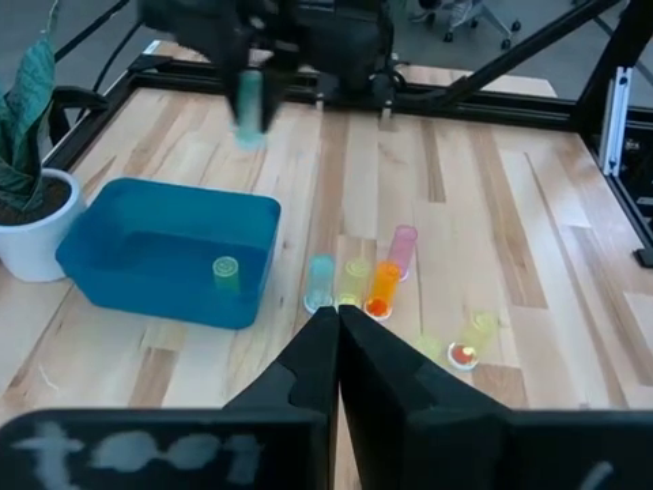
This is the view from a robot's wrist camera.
How much does the teal basket measure along its longest side? Tell me briefly.
Around 8 inches long.
